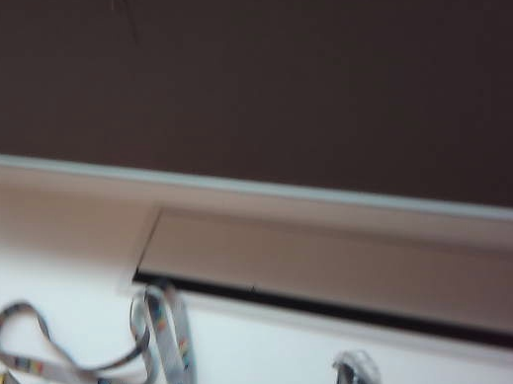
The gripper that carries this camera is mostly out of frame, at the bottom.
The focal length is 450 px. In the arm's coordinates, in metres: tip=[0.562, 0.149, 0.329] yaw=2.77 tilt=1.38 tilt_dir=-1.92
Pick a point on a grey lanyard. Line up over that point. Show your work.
Grey lanyard: pixel (157, 310)
Spot straight below the gripper: below the picture
Error right in the picture ≈ -0.069 m
Error up in the picture ≈ 0.189 m
Picture right, in the arm's axes = (cos(yaw), sin(yaw)) = (cos(2.77), sin(2.77)) = (-0.932, 0.363)
Picture up, in the arm's axes = (-sin(yaw), cos(yaw)) = (-0.363, -0.932)
Move = error right · picture right + error up · picture up = -0.069 · (-0.932, 0.363) + 0.189 · (-0.363, -0.932) = (-0.004, -0.201) m
Target = tip + move = (0.562, 0.149) + (-0.004, -0.201) = (0.558, -0.052) m
Distance to move = √((-0.004)² + (-0.201)²) = 0.201 m
Lined up to begin with (within 0.02 m)? 0.201 ≥ 0.02, so no
